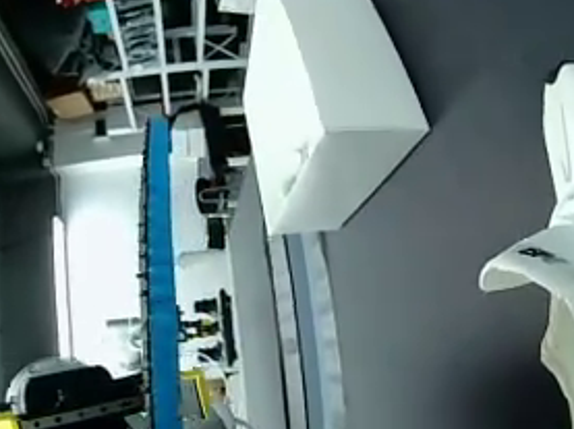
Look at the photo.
The camera is separated from the point at x=48, y=75 by 4.3 meters.
The real-world distance between the point at x=90, y=199 and the point at x=88, y=313 is approximately 1.4 meters.
Straight-line distance, the point at x=1, y=197 to the point at x=3, y=154: 0.5 meters.
The depth of the point at x=88, y=313 is 4.4 meters.
The point at x=179, y=272 appears at a camera distance of 4.2 meters.
